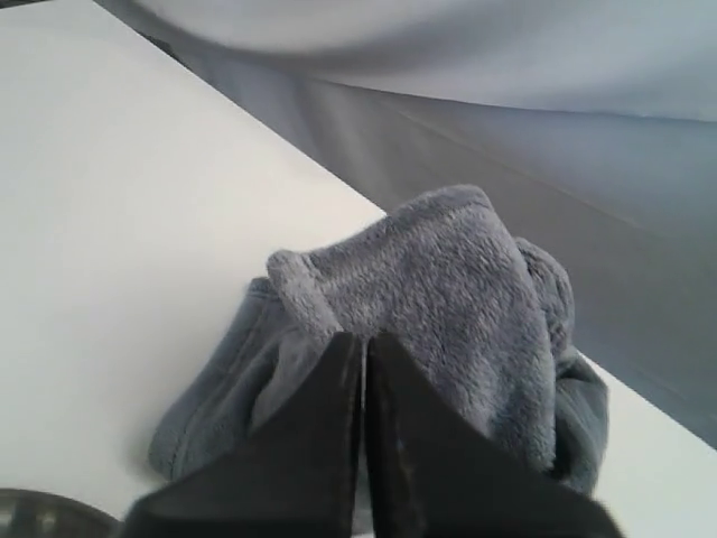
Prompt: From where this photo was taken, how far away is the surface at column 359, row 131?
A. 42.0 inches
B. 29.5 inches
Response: A.

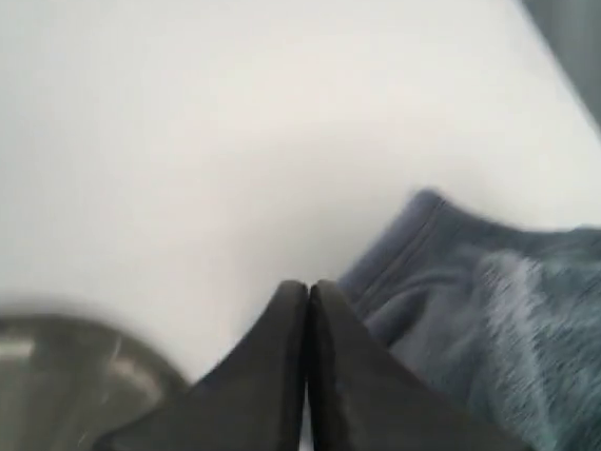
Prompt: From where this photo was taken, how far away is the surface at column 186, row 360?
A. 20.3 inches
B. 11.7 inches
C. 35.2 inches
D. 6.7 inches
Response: B.

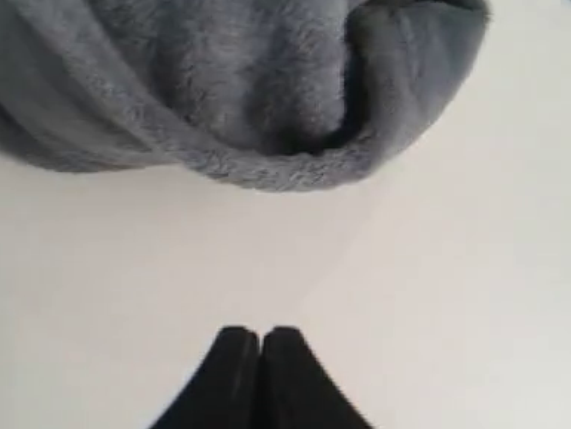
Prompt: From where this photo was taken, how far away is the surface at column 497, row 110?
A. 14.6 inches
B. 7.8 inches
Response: A.

